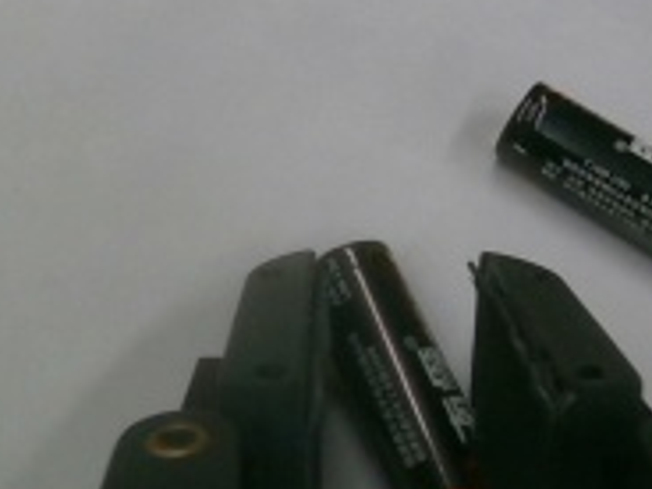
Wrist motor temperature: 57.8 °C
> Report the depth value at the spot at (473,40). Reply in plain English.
About 150 millimetres.
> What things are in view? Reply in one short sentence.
Two dark cylindrical batteries with pale printing and a pair of black gripper jaws are in view on a plain pale surface.
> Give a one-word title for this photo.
Batteries
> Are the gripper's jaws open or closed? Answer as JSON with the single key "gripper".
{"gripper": "open"}
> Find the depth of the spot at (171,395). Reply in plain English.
Maybe 110 millimetres.
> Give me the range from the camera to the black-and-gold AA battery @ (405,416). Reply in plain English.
Around 95 millimetres.
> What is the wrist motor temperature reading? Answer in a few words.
It reads 57.8 °C.
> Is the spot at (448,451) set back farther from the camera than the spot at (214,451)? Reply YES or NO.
YES
